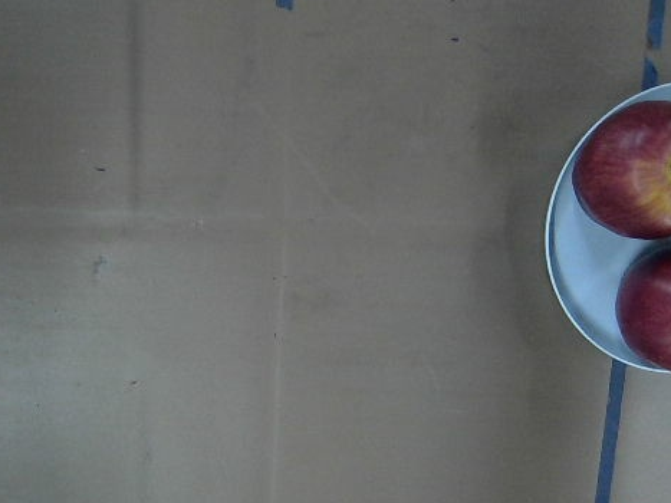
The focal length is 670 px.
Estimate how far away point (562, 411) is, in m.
0.45
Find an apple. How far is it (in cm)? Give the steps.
Position in the image: (635, 168)
Edge pixels: (635, 104), (635, 237)
Size in pixels = 237 - 104 = 133 px
Actual size ≈ 7.5 cm
Distance from the camera = focal length · actual size / size in pixels = 670 · 7.5 / 133 = 37.8 cm
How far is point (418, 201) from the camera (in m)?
0.43
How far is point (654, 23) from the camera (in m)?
0.41
